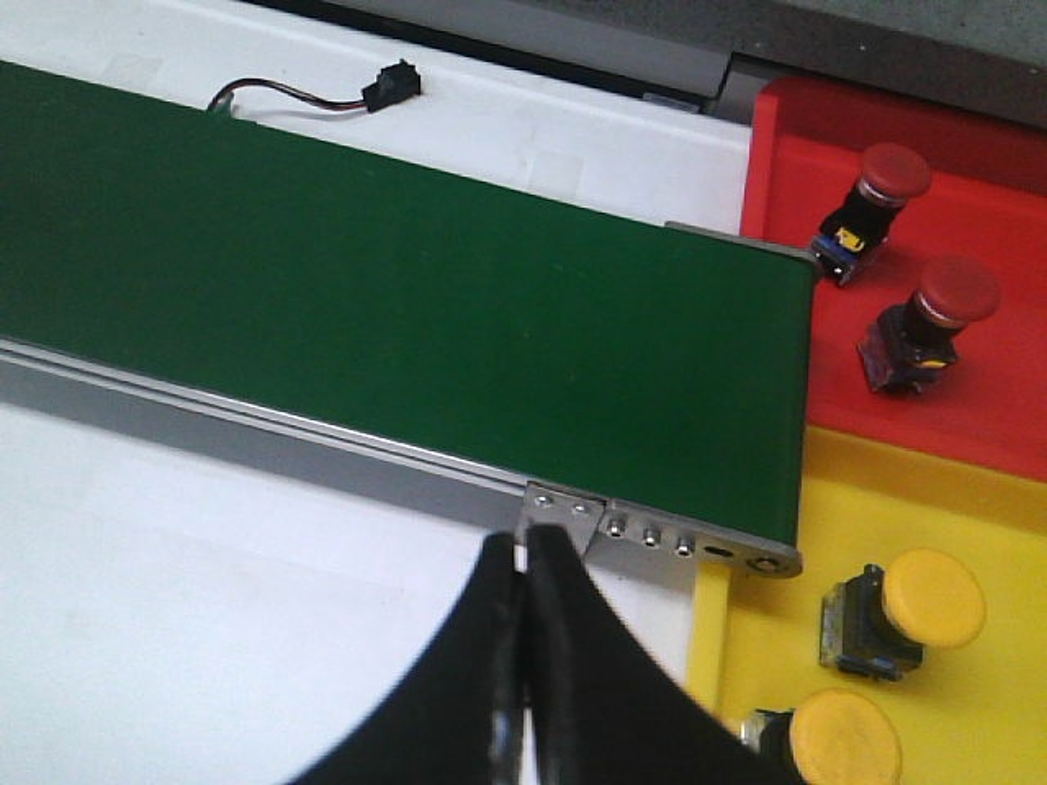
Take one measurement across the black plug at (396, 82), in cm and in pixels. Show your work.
Real size ~ 3.9 cm
Edges: (363, 98), (417, 73)
Size in the image = sqrt((417 - 363)**2 + (98 - 73)**2) = 60 px
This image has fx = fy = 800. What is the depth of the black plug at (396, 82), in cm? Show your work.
Distance from the camera = focal length * real size / size in the image = 800 * 3.9 / 60 = 52.0 cm
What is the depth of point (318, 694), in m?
0.340
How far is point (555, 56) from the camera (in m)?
0.549
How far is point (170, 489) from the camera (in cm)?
38.0
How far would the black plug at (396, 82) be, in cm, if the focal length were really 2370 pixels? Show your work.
Distance from the camera = focal length * real size / size in the image = 2370 * 3.9 / 60 = 154.1 cm
